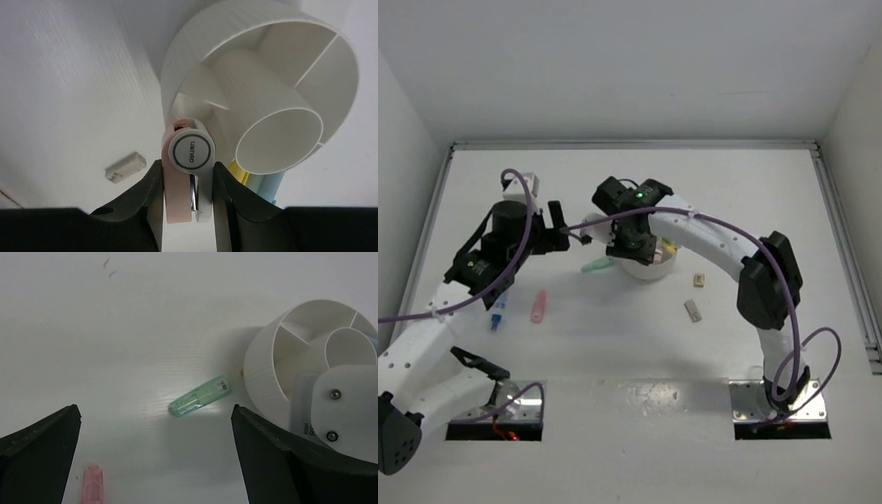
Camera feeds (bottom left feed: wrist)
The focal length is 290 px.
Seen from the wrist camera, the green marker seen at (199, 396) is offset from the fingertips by 0.048 m right.
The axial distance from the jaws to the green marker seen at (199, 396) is 0.130 m.
